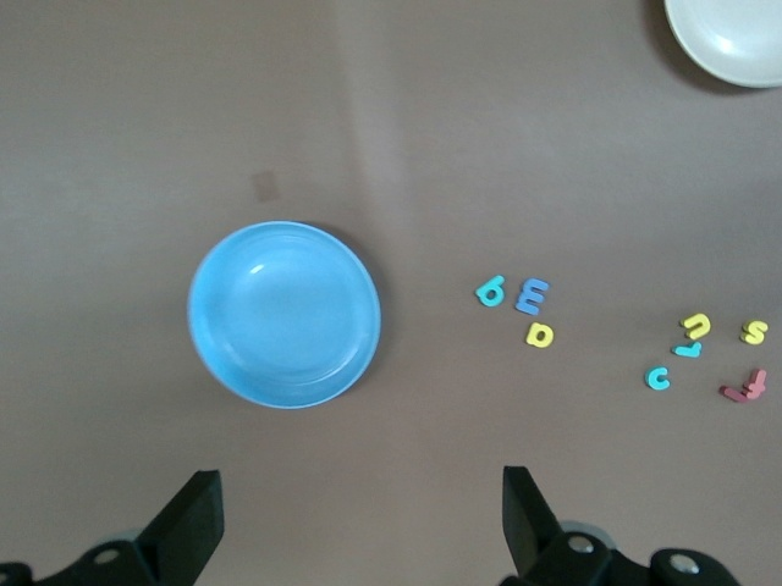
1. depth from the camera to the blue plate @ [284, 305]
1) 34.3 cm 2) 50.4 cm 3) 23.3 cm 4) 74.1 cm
2
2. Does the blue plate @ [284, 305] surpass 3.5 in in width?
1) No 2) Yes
2
